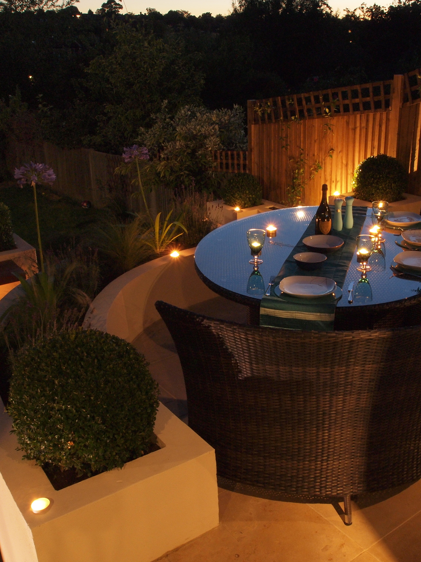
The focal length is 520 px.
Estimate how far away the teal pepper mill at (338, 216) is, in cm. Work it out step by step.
Opposite edges: (339, 196), (337, 231)
Actual span ≈ 23.9 cm
Span in pixels = √((339 − 337)² + (231 − 196)²) = 35 px
Depth = focal length × actual span ÷ span in pixels = 520 × 23.9 ÷ 35 = 355.1 cm
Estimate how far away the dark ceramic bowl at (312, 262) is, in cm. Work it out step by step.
Opposite edges: (293, 257), (327, 257)
Actual span ≈ 18.8 cm
Span in pixels = 327 − 293 = 34 px
Depth = focal length × actual span ÷ span in pixels = 520 × 18.8 ÷ 34 = 287.5 cm
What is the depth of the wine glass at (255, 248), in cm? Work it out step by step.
Opposite edges: (259, 229), (255, 269)
Actual span ≈ 22.4 cm
Span in pixels = √((259 − 255)² + (269 − 229)²) = 40 px
Depth = focal length × actual span ÷ span in pixels = 520 × 22.4 ÷ 40 = 291.2 cm
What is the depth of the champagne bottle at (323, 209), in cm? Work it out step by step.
Opposite edges: (322, 184), (324, 234)
Actual span ≈ 33.4 cm
Span in pixels = √((324 − 322)² + (234 − 184)²) = 50 px
Depth = focal length × actual span ÷ span in pixels = 520 × 33.4 ÷ 50 = 347.4 cm
